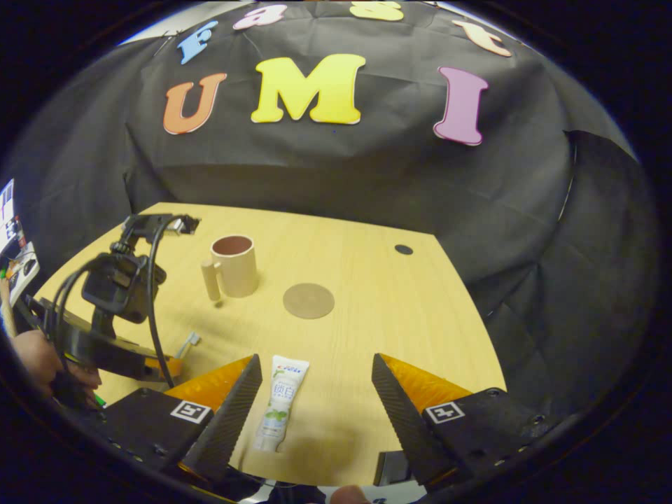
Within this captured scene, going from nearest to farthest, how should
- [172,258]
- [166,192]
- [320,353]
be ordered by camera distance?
[320,353], [172,258], [166,192]

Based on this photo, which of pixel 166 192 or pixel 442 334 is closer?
pixel 442 334

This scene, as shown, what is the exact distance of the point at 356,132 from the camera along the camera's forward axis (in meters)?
0.515

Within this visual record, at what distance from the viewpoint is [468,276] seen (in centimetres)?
69.3

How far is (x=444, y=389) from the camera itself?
0.271ft

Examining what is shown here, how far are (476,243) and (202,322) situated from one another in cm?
76.9

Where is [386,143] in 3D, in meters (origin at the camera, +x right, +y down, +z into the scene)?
(0.139, -0.325, 0.520)

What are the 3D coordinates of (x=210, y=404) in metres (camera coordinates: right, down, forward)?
(-0.056, 0.078, 0.066)

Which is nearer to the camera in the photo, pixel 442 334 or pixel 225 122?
pixel 442 334

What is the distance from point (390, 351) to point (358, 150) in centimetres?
53.7

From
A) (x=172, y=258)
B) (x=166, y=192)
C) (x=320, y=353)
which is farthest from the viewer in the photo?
(x=166, y=192)

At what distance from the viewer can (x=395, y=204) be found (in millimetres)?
623

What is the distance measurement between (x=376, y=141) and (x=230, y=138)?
0.441 m

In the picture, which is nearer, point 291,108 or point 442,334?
point 442,334

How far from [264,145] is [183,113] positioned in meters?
0.352

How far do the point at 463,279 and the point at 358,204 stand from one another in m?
0.481

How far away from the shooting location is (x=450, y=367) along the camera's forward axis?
28.1cm

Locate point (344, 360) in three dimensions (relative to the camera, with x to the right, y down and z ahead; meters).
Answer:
(0.014, 0.178, 0.289)

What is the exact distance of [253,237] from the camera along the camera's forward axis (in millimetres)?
551

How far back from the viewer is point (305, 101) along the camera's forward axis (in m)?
0.480

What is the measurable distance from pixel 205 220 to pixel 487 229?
2.937ft

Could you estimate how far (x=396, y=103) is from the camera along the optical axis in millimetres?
447

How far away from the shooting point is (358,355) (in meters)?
0.298
